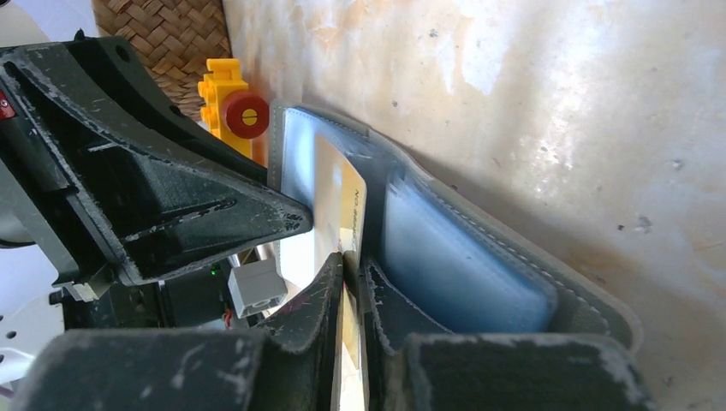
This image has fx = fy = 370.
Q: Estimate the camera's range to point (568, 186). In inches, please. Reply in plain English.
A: The image puts point (568, 186) at a depth of 3.1 in.
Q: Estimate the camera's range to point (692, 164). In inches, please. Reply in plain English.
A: The image puts point (692, 164) at a depth of 2.4 in.
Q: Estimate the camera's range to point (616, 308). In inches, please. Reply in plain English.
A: The image puts point (616, 308) at a depth of 2.9 in.
